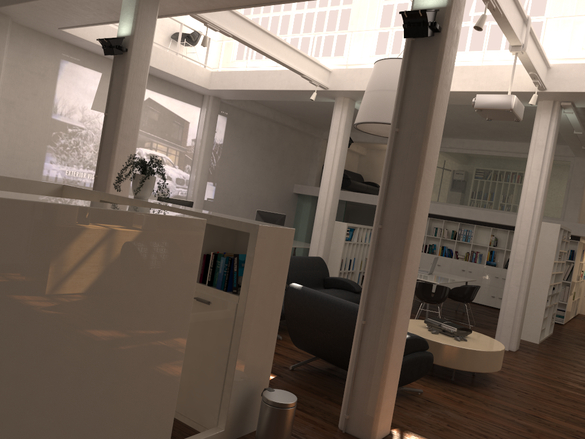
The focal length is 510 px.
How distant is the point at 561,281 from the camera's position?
12879mm

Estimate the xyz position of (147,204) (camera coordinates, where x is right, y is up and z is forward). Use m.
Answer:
(-1.48, 0.15, 5.15)

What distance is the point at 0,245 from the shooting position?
2610 millimetres

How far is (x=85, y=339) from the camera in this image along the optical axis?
122 inches

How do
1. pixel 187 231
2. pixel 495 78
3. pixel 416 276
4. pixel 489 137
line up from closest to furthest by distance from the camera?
pixel 187 231 < pixel 416 276 < pixel 495 78 < pixel 489 137

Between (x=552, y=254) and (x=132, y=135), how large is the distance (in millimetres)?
9176

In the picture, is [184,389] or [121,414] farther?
[184,389]

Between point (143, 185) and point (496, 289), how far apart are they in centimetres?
1332

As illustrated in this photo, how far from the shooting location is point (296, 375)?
643 cm

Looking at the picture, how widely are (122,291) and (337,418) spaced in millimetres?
3041

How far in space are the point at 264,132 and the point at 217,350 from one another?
14327 millimetres

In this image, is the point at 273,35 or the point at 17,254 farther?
the point at 273,35

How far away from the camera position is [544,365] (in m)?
9.31

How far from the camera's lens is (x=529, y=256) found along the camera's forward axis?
32.8 ft

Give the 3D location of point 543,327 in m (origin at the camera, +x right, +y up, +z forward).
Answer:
(5.81, -2.51, 11.73)

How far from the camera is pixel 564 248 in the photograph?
12386 millimetres

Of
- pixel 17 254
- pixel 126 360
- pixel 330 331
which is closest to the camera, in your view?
pixel 17 254

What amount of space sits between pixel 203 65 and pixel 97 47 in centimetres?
325

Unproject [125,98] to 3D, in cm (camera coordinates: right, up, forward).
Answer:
(-248, 179, 753)

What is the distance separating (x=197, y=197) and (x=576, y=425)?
1168cm

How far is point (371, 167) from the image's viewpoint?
77.4 feet

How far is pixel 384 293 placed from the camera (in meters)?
4.88

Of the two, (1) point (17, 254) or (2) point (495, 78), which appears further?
(2) point (495, 78)
